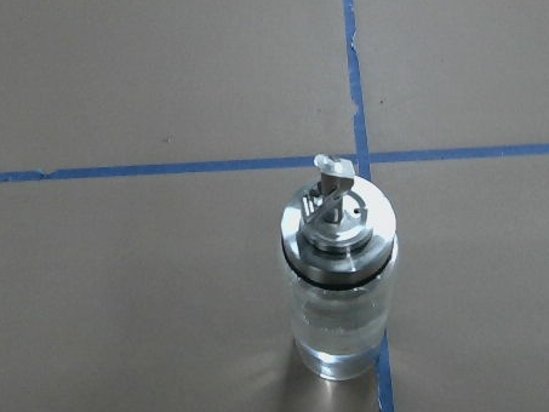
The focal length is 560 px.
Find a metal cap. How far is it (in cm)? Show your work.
Position in the image: (338, 224)
Opposite edges: (309, 279), (368, 181)
Size in pixels = √((368 − 309)² + (279 − 181)²) = 114 px
Real size ≈ 4.9 cm
Depth = focal length × real size ÷ size in pixels = 560 × 4.9 ÷ 114 = 24.1 cm
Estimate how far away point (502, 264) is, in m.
0.403
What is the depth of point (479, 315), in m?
0.383
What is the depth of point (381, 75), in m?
0.504
